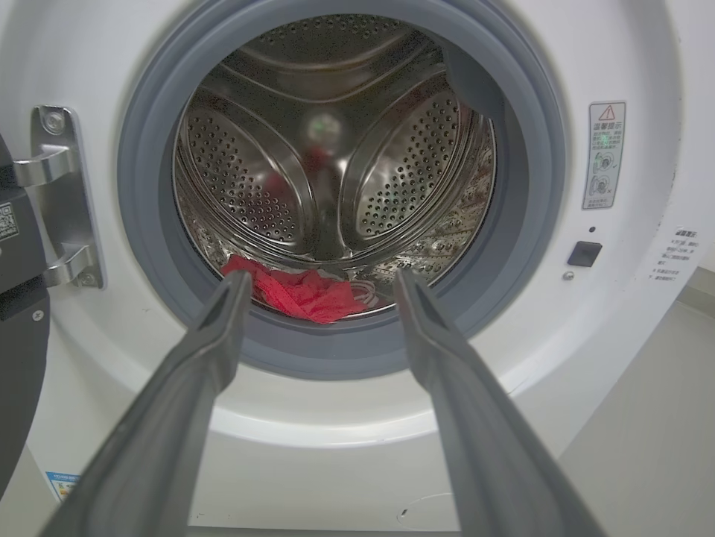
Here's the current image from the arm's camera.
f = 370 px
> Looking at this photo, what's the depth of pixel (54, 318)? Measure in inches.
approximately 11.3 in
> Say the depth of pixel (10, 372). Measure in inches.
approximately 8.9 in
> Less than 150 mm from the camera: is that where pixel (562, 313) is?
no
